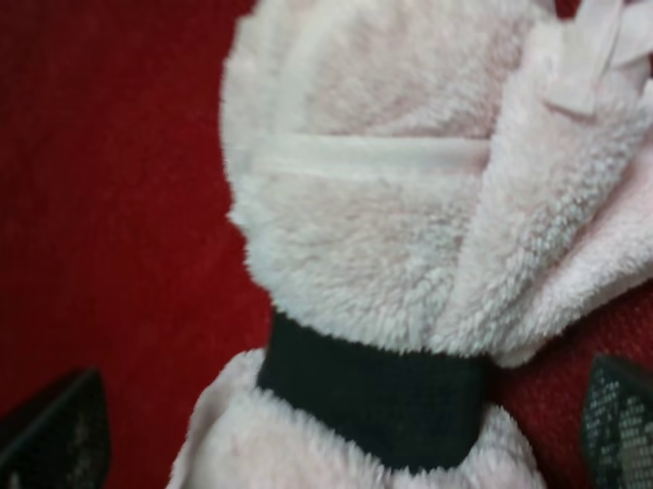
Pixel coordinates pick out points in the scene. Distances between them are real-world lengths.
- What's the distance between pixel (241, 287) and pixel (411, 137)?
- 11.0cm
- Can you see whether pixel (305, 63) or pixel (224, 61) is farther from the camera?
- Pixel (224, 61)
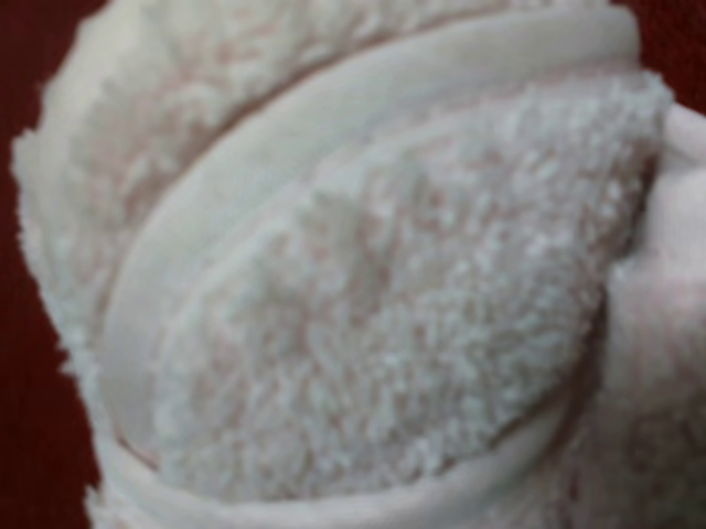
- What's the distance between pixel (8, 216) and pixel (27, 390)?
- 5.1cm
